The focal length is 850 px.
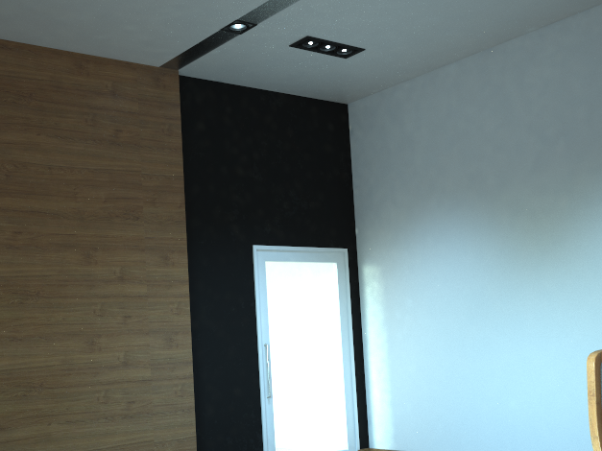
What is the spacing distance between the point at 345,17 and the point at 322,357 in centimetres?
338

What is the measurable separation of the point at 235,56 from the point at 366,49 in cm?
113

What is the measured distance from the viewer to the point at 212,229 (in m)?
7.84

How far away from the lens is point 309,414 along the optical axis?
826 centimetres

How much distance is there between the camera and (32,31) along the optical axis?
663 centimetres

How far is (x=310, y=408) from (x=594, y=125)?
3685 mm

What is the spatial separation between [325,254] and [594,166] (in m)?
2.86

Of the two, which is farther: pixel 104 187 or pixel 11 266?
pixel 104 187

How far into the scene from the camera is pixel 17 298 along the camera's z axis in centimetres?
649

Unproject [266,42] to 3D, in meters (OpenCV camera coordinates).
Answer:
(-0.29, -1.52, 7.22)

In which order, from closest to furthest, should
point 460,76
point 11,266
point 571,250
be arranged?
point 11,266 → point 571,250 → point 460,76

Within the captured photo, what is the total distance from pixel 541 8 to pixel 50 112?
3986 mm

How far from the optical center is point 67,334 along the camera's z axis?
6699mm

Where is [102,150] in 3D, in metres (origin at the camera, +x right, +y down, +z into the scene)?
(-1.67, -0.63, 7.15)

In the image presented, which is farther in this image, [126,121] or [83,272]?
[126,121]

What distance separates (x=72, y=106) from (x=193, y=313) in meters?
2.06

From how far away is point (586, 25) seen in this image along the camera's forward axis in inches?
275

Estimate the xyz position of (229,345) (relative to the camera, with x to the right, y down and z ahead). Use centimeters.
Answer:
(-66, 111, 776)

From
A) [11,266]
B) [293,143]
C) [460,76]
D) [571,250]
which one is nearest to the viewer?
[11,266]

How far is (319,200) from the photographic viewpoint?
8.71 metres

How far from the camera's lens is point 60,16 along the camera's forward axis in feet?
21.0

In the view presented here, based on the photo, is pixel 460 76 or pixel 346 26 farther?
pixel 460 76

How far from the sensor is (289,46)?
732cm
